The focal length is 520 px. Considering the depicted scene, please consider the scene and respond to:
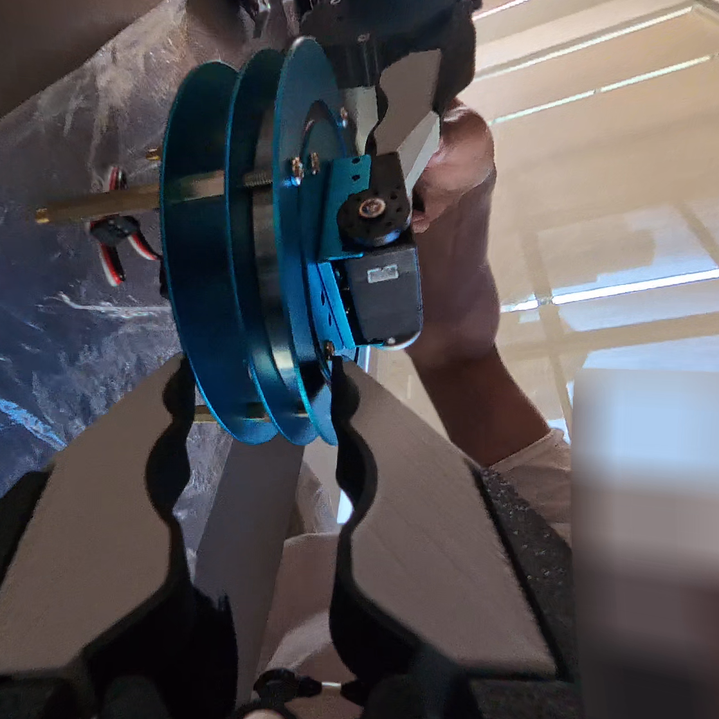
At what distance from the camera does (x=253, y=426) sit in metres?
0.146

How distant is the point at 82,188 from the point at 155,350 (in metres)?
0.069

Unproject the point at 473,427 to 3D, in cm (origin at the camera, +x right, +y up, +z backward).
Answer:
(9.5, -6.3, -47.7)

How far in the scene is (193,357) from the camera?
0.124 m

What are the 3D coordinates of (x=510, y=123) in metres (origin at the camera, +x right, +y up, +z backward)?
(1.070, 1.738, -4.353)

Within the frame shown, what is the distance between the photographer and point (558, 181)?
347.5 centimetres

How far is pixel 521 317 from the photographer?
262.3cm

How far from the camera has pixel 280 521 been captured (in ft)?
1.050

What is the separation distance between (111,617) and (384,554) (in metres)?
0.039

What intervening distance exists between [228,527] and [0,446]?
143mm

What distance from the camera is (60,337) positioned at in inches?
6.39

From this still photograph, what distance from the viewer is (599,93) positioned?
13.926 ft

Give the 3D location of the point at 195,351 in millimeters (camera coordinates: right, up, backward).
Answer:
(-41, 2, -123)

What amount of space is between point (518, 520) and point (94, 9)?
0.815 feet

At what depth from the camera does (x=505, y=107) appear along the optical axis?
4623 millimetres

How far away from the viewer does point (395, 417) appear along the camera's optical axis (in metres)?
0.109
